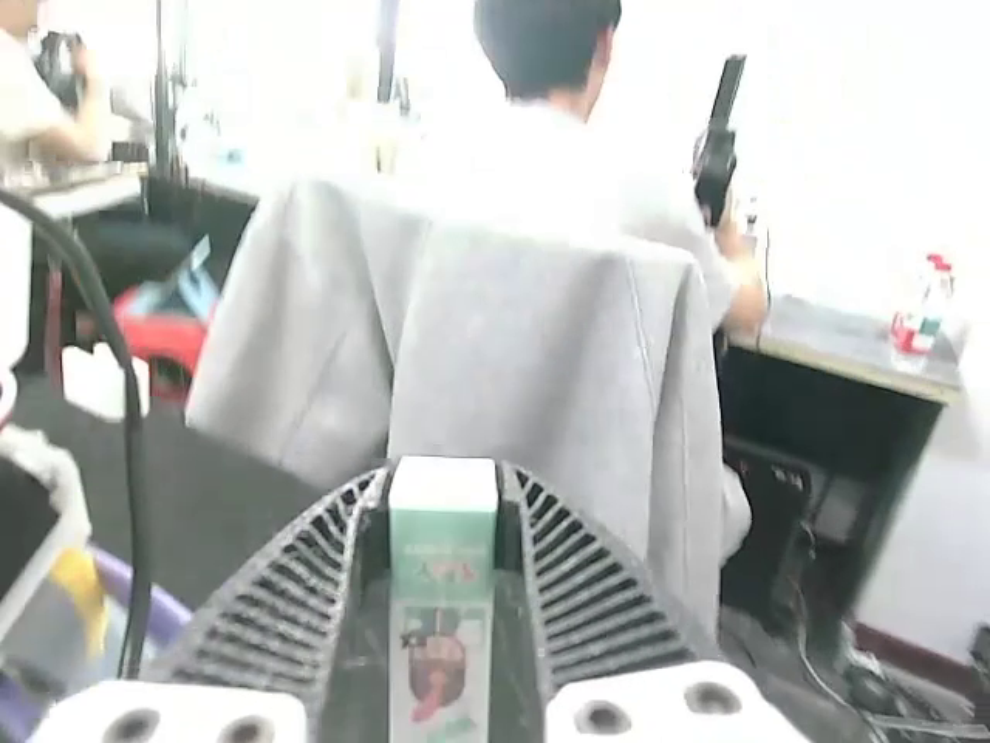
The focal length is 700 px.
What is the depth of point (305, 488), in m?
0.539
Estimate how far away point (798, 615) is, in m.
1.755
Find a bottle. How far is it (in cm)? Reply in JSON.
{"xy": [916, 325], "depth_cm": 155.3}
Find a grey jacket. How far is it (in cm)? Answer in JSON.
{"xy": [382, 328], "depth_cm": 83.1}
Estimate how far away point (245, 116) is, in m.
3.183
